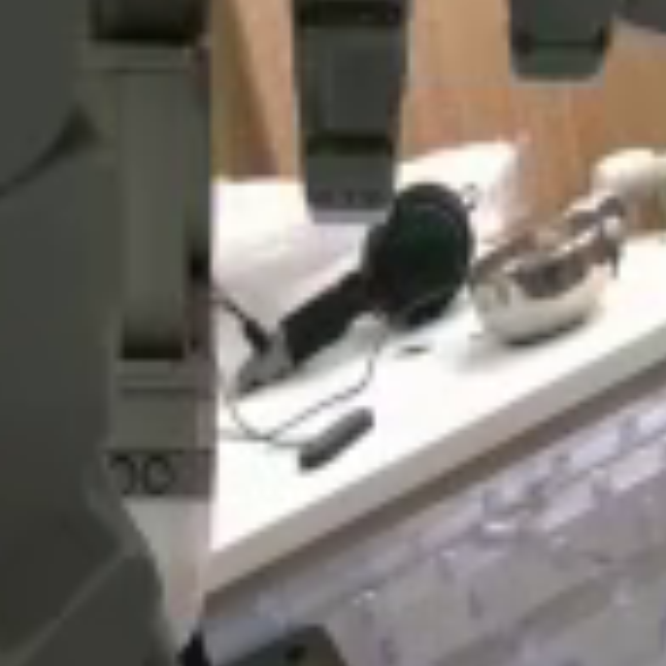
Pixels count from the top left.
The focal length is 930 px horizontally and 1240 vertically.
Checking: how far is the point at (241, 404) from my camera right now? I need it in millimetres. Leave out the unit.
915
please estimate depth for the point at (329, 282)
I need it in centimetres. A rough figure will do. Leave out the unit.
103
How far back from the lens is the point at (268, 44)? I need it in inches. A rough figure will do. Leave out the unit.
94
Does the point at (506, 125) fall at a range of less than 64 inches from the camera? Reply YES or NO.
NO
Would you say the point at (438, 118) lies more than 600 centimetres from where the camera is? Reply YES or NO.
NO
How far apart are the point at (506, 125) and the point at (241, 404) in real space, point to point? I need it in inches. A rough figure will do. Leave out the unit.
72
